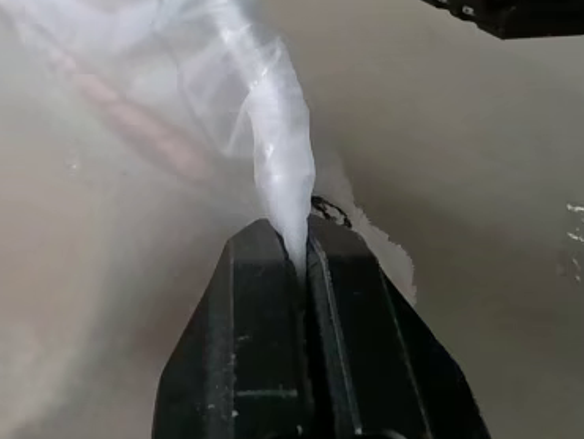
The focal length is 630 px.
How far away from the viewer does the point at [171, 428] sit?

0.060 metres.

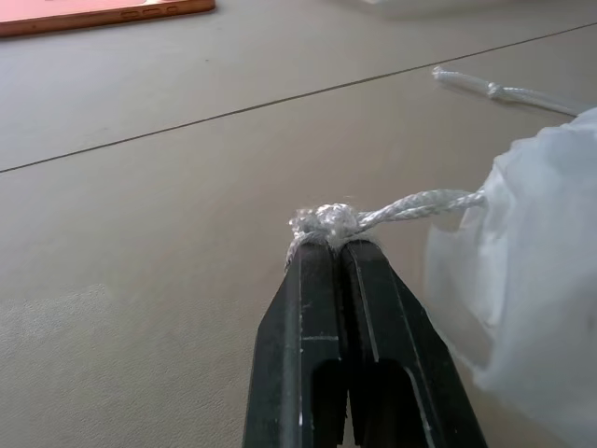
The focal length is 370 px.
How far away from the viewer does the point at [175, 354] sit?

0.115 metres.

